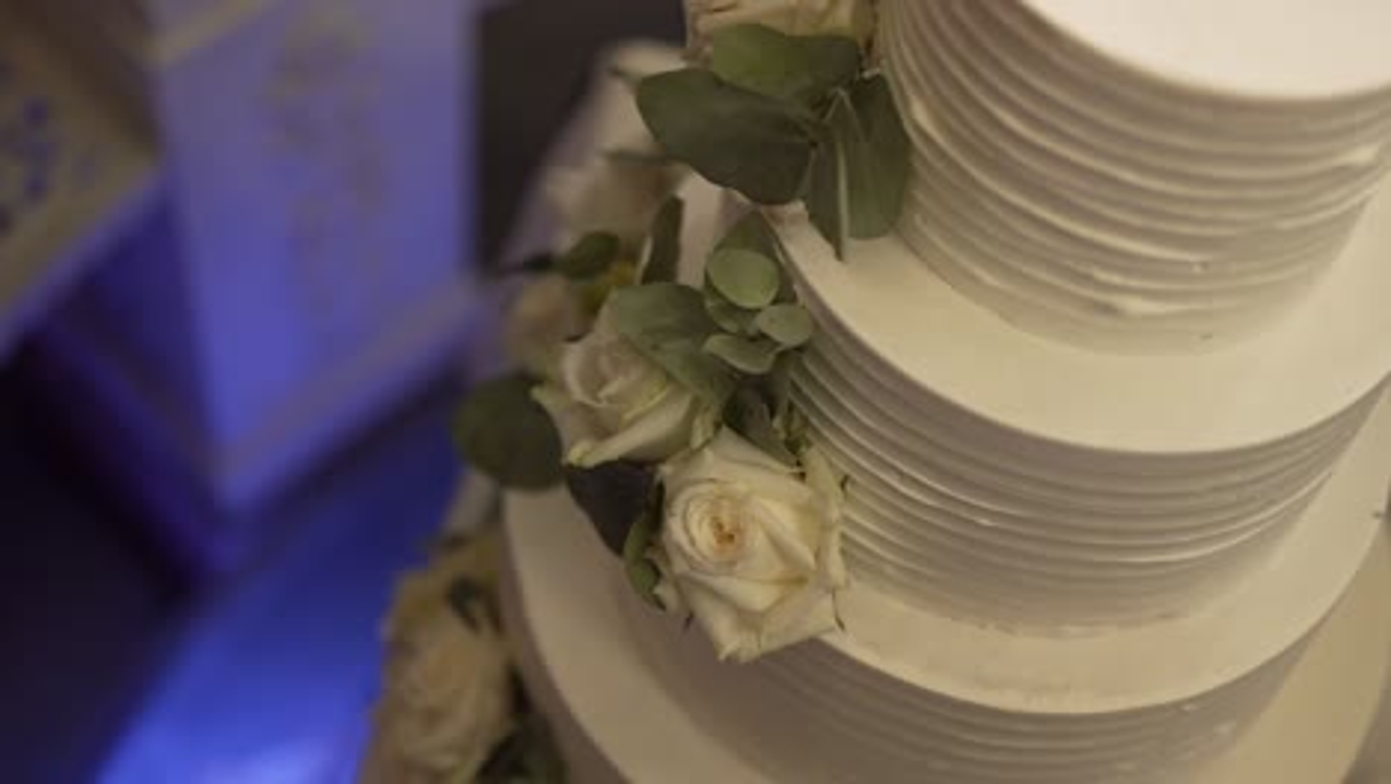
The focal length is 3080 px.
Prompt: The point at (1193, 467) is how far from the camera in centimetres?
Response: 83.8cm

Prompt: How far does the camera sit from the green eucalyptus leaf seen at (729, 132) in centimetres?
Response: 84.7cm

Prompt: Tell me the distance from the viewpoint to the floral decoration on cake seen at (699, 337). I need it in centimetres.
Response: 85.8cm

